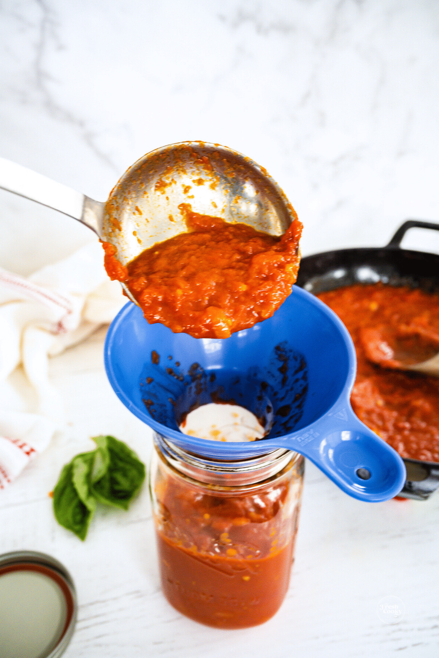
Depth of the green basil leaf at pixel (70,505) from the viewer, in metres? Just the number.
0.461
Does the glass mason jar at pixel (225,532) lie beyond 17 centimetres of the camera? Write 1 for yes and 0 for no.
1
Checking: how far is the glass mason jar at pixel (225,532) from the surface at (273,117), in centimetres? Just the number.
34.3
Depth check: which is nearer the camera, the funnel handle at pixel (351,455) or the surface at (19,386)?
funnel handle at pixel (351,455)
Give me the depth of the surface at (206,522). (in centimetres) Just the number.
38.9
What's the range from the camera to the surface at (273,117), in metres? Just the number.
0.568
